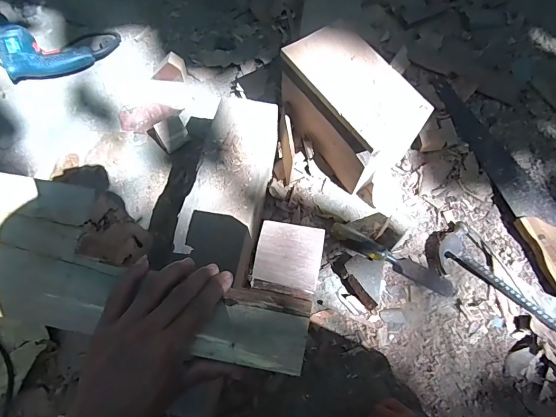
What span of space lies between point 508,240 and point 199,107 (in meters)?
0.679

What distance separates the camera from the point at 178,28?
34.83 inches

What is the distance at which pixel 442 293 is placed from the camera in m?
0.629

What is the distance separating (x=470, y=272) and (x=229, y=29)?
0.747 m

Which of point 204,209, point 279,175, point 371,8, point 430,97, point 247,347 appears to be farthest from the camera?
point 371,8

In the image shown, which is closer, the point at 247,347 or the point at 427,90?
the point at 247,347

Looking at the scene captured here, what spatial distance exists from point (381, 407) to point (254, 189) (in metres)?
0.382

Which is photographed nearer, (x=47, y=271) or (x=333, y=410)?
(x=47, y=271)

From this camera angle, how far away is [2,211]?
1.175 feet

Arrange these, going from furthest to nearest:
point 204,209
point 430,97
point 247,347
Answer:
point 430,97, point 204,209, point 247,347

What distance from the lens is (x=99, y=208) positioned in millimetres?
374

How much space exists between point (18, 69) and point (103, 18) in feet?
0.776

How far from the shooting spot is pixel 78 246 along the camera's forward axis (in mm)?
349

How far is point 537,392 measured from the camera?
550 mm

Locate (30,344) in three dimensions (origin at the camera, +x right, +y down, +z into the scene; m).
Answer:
(-0.408, 0.225, 0.575)

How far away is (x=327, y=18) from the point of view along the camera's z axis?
31.99 inches

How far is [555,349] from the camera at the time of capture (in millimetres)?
565

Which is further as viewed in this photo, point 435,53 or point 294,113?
point 435,53

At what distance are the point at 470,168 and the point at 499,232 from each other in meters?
0.137

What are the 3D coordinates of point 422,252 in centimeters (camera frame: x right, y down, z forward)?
(27.0, 8.4, 66.6)

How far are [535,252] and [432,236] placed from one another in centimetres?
17.3

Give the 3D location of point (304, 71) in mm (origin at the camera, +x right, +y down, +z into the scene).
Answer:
(45, -225, 613)

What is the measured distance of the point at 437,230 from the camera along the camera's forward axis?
68.2cm
